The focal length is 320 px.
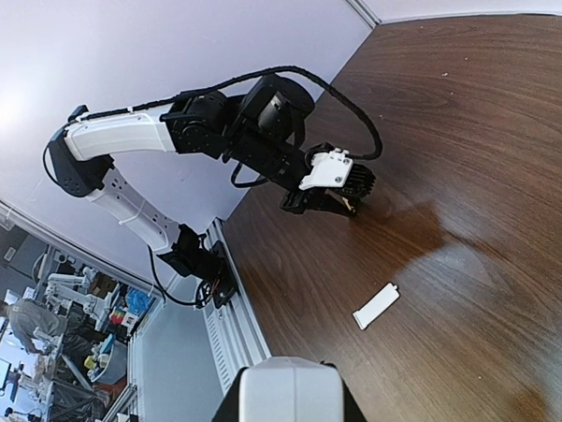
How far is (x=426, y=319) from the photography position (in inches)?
11.85

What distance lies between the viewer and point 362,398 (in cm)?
30.6

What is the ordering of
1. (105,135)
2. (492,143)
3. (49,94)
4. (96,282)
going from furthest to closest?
(96,282) > (49,94) > (105,135) > (492,143)

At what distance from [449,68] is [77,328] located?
147.31 inches

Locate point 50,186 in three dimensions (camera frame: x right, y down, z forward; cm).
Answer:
(-59.7, -6.3, 67.2)

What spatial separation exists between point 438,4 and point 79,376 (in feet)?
13.57

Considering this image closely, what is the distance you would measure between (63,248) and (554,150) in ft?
3.41

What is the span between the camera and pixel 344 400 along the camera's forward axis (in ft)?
0.23

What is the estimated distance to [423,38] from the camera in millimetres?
550

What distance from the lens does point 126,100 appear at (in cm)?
67.4

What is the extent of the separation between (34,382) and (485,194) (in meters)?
3.92

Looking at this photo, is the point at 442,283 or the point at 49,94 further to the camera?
the point at 49,94

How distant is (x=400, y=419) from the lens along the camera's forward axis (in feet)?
0.85

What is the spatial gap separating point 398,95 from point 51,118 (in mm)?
783

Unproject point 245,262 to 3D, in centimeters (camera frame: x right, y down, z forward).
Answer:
(-7.3, 10.5, 64.4)

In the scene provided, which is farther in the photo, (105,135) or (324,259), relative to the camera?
(324,259)

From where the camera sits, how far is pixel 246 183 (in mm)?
799

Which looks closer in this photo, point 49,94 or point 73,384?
point 49,94

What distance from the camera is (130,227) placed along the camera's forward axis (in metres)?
0.55

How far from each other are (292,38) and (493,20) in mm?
505

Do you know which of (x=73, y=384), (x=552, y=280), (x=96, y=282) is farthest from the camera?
(x=73, y=384)

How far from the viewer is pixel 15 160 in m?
0.61

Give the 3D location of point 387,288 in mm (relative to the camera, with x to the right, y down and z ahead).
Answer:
(128, 93, 360)
